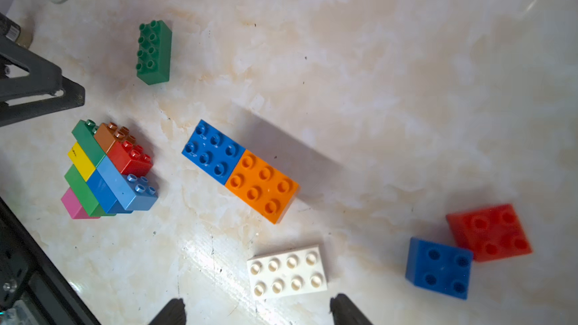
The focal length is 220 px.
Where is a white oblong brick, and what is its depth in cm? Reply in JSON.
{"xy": [287, 272], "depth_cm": 19.3}
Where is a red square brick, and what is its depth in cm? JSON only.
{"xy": [489, 231], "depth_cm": 15.9}
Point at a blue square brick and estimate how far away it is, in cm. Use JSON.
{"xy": [440, 266], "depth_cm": 16.3}
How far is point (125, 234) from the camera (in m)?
0.267
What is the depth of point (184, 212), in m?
0.250
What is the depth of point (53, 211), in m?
0.306
